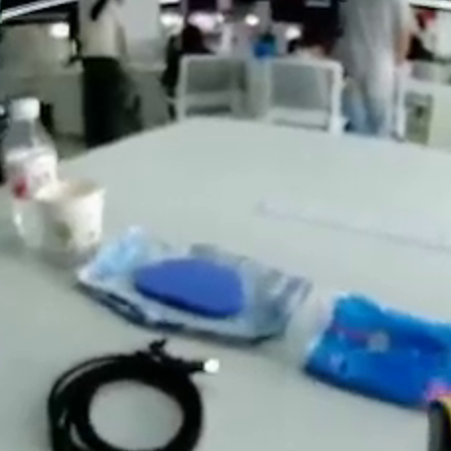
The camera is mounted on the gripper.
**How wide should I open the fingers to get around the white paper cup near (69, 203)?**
67 millimeters

